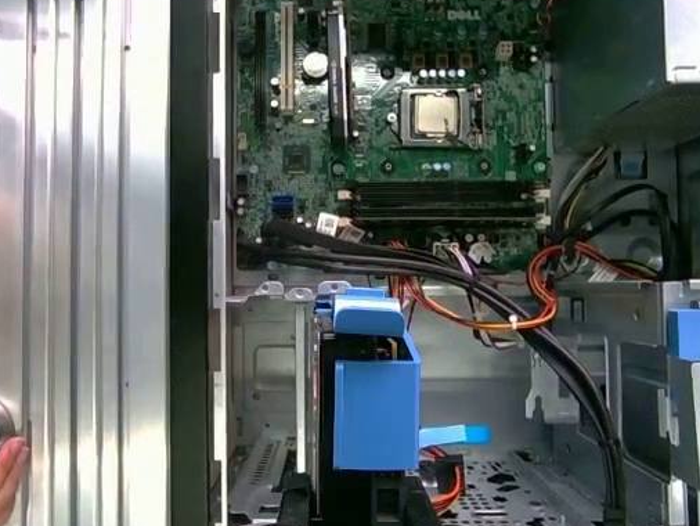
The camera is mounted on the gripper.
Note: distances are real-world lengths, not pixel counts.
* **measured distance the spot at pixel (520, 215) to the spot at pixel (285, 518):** 13.7 inches.
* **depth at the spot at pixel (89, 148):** 17.4 inches.
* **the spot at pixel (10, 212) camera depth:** 17.2 inches.
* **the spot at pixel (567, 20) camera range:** 16.4 inches.
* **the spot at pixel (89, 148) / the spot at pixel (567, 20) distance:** 15.3 inches.
